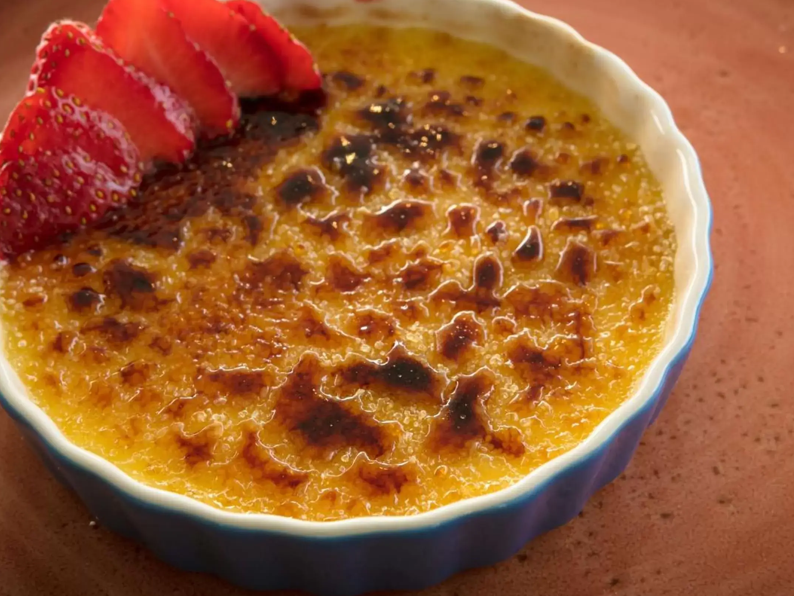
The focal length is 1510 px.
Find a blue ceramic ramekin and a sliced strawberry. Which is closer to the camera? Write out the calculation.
Blue ceramic ramekin: at (441, 526), depth ~ 21.7 cm
Sliced strawberry: at (114, 91), depth ~ 25.4 cm
Depths: 21.7 < 25.4
Closer: blue ceramic ramekin
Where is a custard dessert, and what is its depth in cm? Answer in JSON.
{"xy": [359, 287], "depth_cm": 25.2}
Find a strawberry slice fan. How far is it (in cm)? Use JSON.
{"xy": [131, 104], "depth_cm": 25.7}
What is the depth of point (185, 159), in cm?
26.9
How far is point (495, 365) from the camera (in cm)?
24.3
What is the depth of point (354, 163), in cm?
27.0
